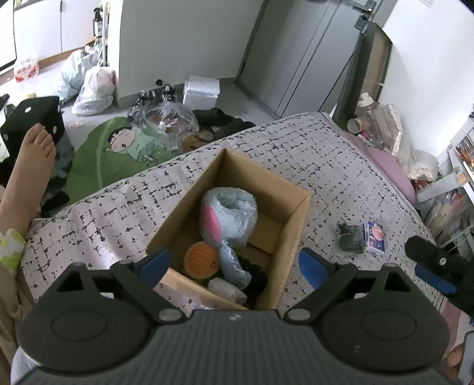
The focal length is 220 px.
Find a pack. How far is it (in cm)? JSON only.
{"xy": [375, 240], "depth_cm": 38.7}
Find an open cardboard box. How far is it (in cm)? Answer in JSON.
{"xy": [284, 189], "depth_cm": 32.3}
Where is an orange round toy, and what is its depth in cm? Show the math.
Location: (201, 263)
Edge pixels: (185, 252), (217, 273)
Size in pixels = sqrt((217 - 185)^2 + (273 - 252)^2) = 38 px
Actual size: about 4.9 cm
Depth = focal length * actual size / size in pixels = 220 * 4.9 / 38 = 28.4 cm
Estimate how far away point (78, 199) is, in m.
0.72
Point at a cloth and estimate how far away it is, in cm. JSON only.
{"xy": [350, 240], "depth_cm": 36.6}
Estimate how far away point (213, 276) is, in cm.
27.9
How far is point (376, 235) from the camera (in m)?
0.39
